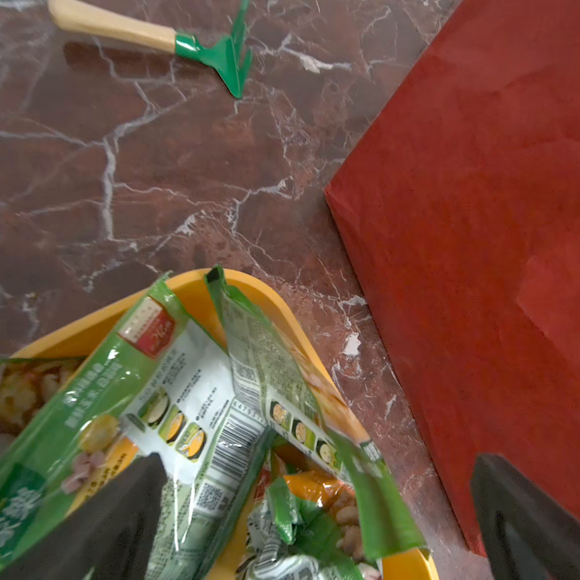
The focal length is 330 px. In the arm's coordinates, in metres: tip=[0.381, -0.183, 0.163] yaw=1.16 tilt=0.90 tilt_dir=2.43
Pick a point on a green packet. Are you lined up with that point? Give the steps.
Green packet: pixel (149, 399)
Going straight down, the gripper lands at: (246, 446)
Gap right in the image ≈ -0.057 m
Gap up in the image ≈ 0.023 m
Image right, in the arm's axes = (cos(yaw), sin(yaw)) = (cos(1.16), sin(1.16)) = (0.399, 0.917)
Image up, in the arm's axes = (-sin(yaw), cos(yaw)) = (-0.917, 0.399)
Move = gap right · image right + gap up · image up = -0.057 · (0.399, 0.917) + 0.023 · (-0.917, 0.399) = (-0.044, -0.043) m
Goal = tip + move = (0.381, -0.183) + (-0.044, -0.043) = (0.337, -0.226) m
Length of the move = √((-0.044)² + (-0.043)²) = 0.062 m
Lined up (within 0.02 m)? 0.062 ≥ 0.02, so no
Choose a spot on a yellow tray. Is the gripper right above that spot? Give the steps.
Yellow tray: pixel (72, 341)
Going straight down, the gripper lands at: (246, 446)
Gap right in the image ≈ -0.095 m
Gap up in the image ≈ 0.048 m
Image right, in the arm's axes = (cos(yaw), sin(yaw)) = (cos(1.16), sin(1.16)) = (0.399, 0.917)
Image up, in the arm's axes = (-sin(yaw), cos(yaw)) = (-0.917, 0.399)
Move = gap right · image right + gap up · image up = -0.095 · (0.399, 0.917) + 0.048 · (-0.917, 0.399) = (-0.082, -0.068) m
Goal = tip + move = (0.381, -0.183) + (-0.082, -0.068) = (0.299, -0.251) m
Length of the move = √((-0.082)² + (-0.068)²) = 0.107 m
Lined up (within 0.02 m)? 0.107 ≥ 0.02, so no
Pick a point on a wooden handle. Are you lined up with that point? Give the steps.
Wooden handle: pixel (133, 33)
Going straight down, the gripper lands at: (246, 446)
Gap right in the image ≈ -0.118 m
Gap up in the image ≈ 0.299 m
Image right, in the arm's axes = (cos(yaw), sin(yaw)) = (cos(1.16), sin(1.16)) = (0.399, 0.917)
Image up, in the arm's axes = (-sin(yaw), cos(yaw)) = (-0.917, 0.399)
Move = gap right · image right + gap up · image up = -0.118 · (0.399, 0.917) + 0.299 · (-0.917, 0.399) = (-0.321, 0.011) m
Goal = tip + move = (0.381, -0.183) + (-0.321, 0.011) = (0.060, -0.172) m
Length of the move = √((-0.321)² + 0.011²) = 0.321 m
Lined up (within 0.02 m)? 0.321 ≥ 0.02, so no
